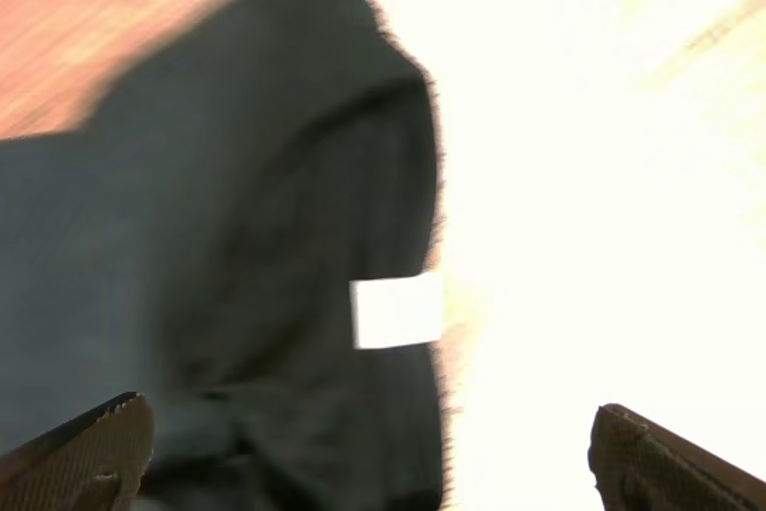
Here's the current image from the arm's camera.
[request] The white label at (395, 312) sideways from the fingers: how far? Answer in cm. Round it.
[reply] right 1 centimeter
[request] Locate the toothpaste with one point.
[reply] I can't tell, because I don't see any toothpaste.
